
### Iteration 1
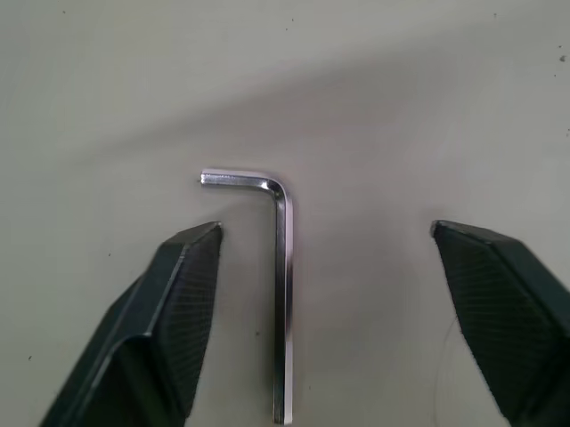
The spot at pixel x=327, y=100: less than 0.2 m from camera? yes
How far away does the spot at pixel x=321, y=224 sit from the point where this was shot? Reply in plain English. About 0.106 m.

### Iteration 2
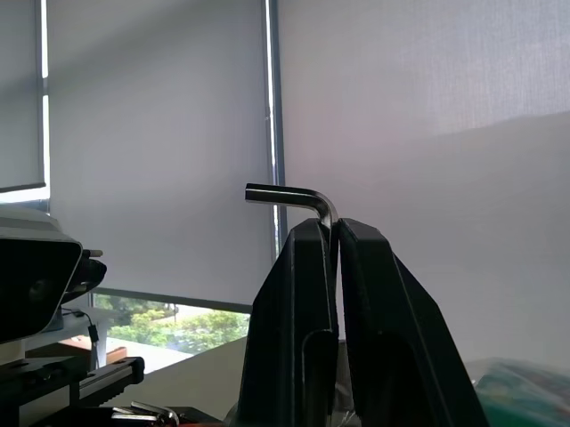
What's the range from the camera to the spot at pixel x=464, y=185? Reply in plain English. About 0.552 m from the camera.
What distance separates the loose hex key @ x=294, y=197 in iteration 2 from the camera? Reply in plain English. That's 0.106 m.
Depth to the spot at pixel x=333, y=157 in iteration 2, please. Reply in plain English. 0.682 m from the camera.
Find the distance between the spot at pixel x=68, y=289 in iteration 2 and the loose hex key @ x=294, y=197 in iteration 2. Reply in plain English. Best guess: 0.113 m.
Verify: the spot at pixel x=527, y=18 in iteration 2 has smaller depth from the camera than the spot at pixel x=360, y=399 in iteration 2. no
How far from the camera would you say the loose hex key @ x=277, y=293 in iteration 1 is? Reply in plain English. The camera is 0.103 m from the loose hex key @ x=277, y=293 in iteration 1.
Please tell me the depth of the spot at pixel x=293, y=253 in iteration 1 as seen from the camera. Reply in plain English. The depth is 0.104 m.
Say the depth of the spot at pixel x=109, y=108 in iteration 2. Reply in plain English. The depth is 1.006 m.
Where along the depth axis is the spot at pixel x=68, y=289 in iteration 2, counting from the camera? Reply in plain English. Estimated at 0.151 m.
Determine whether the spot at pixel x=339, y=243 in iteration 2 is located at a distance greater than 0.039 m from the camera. yes
